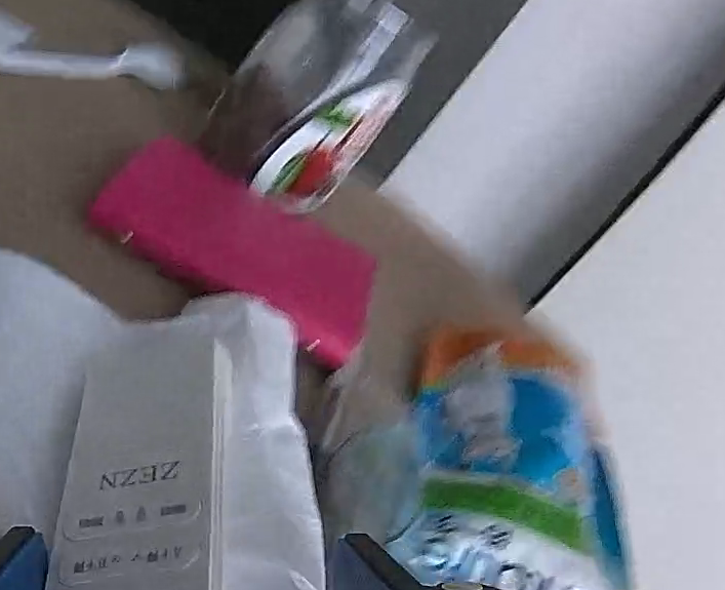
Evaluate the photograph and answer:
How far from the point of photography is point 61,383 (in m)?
0.18

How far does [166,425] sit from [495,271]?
88.0cm

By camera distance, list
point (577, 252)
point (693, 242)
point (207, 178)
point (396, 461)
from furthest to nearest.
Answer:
point (577, 252), point (693, 242), point (207, 178), point (396, 461)

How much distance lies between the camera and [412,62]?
335 millimetres

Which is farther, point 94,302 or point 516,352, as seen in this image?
point 516,352

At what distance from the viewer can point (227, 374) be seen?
0.623ft

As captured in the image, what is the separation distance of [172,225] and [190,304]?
1.49 inches

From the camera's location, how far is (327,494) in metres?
0.22

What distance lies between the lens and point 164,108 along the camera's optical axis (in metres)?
0.37

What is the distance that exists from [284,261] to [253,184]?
6.4 cm

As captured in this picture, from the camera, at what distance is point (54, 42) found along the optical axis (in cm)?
35.0

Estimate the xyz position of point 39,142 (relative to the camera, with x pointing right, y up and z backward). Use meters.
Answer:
(-0.125, 0.063, -0.281)

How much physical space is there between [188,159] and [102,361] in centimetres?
13.0

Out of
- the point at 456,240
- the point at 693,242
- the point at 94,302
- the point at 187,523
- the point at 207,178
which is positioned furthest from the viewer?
the point at 456,240

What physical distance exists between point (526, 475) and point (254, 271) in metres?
0.12

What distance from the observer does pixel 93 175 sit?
28.5cm

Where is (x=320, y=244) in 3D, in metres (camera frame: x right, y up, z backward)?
(-0.017, 0.020, -0.308)

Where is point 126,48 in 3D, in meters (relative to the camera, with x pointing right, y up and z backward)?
(-0.121, 0.135, -0.385)

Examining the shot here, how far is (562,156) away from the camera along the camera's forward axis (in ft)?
3.11

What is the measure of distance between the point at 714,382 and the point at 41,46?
0.73 metres

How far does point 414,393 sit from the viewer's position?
1.016ft

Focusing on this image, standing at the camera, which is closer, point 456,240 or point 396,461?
point 396,461
